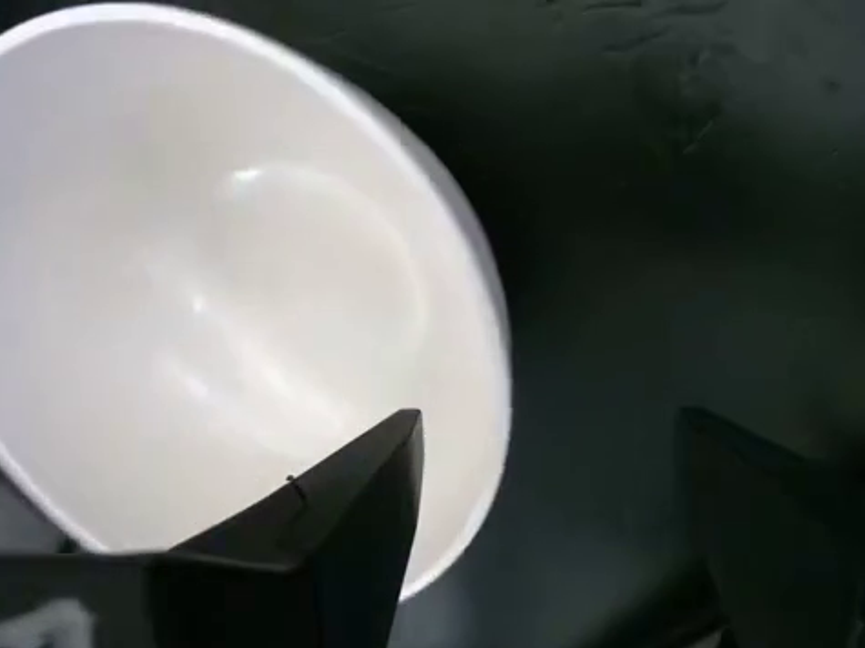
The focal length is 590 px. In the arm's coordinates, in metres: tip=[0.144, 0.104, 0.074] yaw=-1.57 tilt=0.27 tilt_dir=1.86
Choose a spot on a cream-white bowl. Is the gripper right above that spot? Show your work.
Cream-white bowl: pixel (203, 272)
Going straight down, the gripper lands at: (596, 280)
Error right in the image ≈ -0.126 m
Error up in the image ≈ -0.001 m
Image right, in the arm's axes = (cos(yaw), sin(yaw)) = (cos(-1.57), sin(-1.57)) = (0.001, -1.000)
Image up, in the arm's axes = (-sin(yaw), cos(yaw)) = (1.000, 0.001)
Move = error right × image right + error up × image up = -0.126 × (0.001, -1.000) + (-0.001) × (1.000, 0.001) = (-0.001, 0.126) m
Goal = tip + move = (0.144, 0.104) + (-0.001, 0.126) = (0.143, 0.230) m
Length of the move = √((-0.001)² + 0.126²) = 0.126 m
Lined up (within 0.02 m)? 0.126 ≥ 0.02, so no
